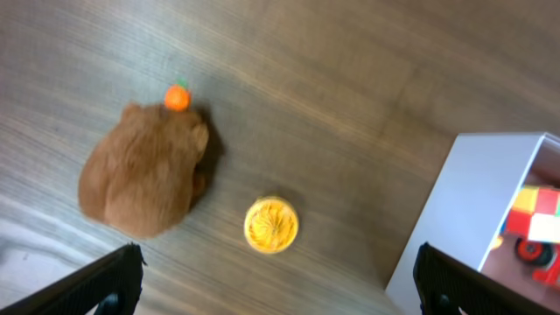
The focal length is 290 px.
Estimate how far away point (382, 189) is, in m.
0.304
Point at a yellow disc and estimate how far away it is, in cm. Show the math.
Pixel: (271, 219)
Endpoints: (271, 197), (271, 253)
Apparent size = 253 - 197 = 56 px
Actual size ~ 5.3 cm
Depth = focal length * actual size / apparent size = 290 * 5.3 / 56 = 27.4 cm
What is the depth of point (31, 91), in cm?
26.0
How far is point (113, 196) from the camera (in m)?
0.190
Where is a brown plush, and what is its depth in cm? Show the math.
Pixel: (141, 185)
Endpoints: (120, 230), (172, 111)
Apparent size = sqrt((172 - 120)**2 + (230 - 111)**2) = 130 px
Actual size ~ 9.6 cm
Depth = focal length * actual size / apparent size = 290 * 9.6 / 130 = 21.4 cm
